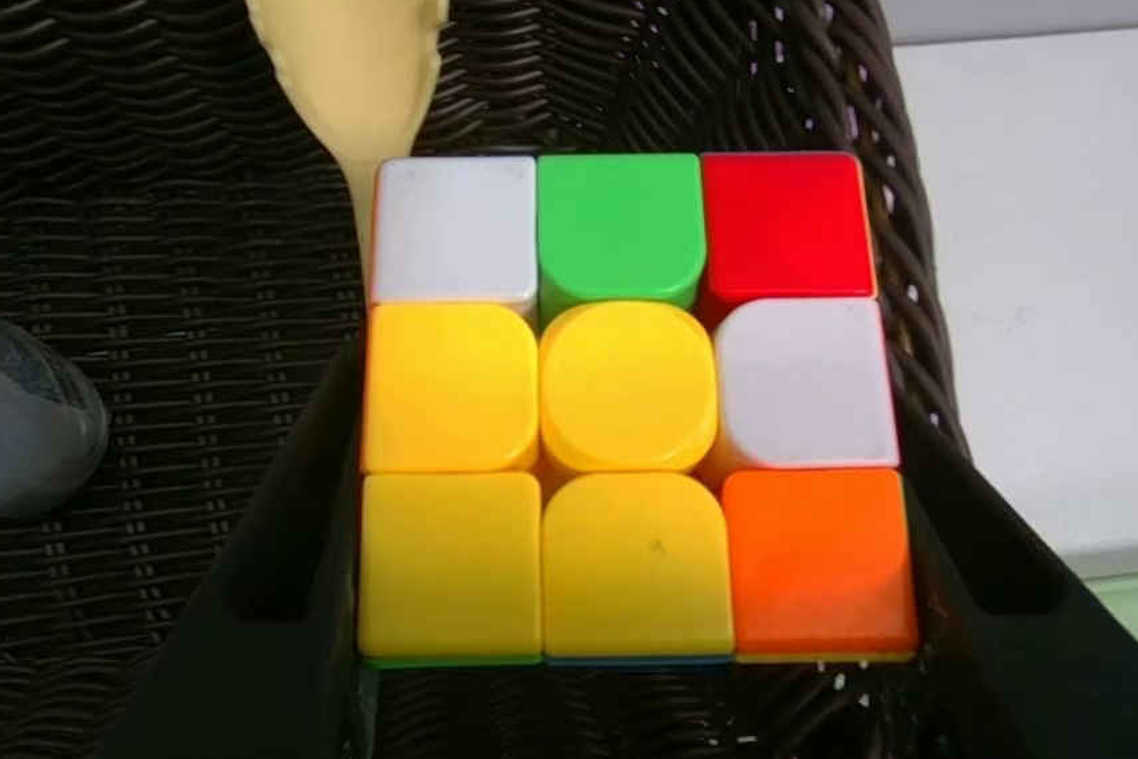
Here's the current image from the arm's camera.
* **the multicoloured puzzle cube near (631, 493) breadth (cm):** 6
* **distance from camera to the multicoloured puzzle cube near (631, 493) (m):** 0.10
